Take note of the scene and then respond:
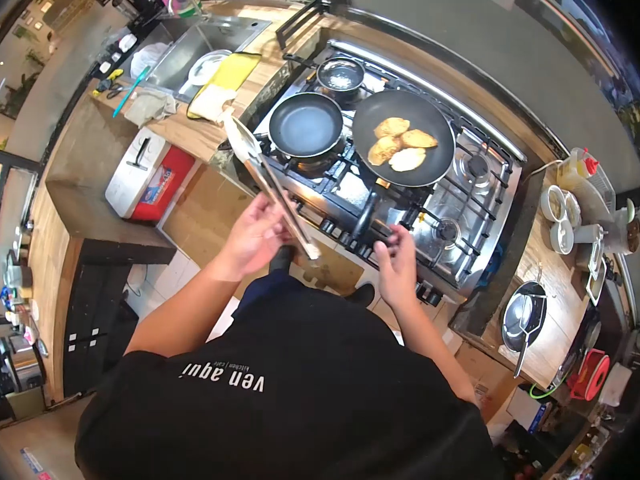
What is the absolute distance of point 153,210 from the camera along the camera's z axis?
1409 millimetres

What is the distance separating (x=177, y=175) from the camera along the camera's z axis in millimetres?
1441

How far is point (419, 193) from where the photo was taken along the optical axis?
0.627 metres

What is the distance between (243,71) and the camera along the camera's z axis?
62.2cm

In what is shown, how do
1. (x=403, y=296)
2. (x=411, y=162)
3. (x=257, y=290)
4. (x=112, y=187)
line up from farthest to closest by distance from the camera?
1. (x=112, y=187)
2. (x=257, y=290)
3. (x=411, y=162)
4. (x=403, y=296)

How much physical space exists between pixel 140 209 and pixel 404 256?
1.590 m

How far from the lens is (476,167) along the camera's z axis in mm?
598

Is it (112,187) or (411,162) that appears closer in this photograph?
(411,162)

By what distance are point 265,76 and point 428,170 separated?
53.8cm

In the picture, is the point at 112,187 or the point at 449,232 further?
the point at 112,187

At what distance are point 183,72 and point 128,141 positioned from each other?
3.124 ft

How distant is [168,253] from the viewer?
1461mm

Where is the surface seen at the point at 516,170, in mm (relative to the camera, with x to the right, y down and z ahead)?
(641, -218, 584)

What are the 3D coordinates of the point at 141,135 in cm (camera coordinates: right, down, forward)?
(-114.0, -68.6, 118.2)

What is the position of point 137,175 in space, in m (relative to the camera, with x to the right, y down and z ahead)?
(-1.097, -0.396, 1.161)

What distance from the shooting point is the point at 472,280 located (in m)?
0.604

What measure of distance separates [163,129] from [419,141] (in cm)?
77.8

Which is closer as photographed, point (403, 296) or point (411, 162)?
point (403, 296)

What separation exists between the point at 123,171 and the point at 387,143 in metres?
1.576

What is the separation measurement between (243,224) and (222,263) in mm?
75

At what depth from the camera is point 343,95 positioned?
25.95 inches

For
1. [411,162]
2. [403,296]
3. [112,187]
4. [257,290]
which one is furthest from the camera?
[112,187]

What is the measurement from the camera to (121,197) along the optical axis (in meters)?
1.167
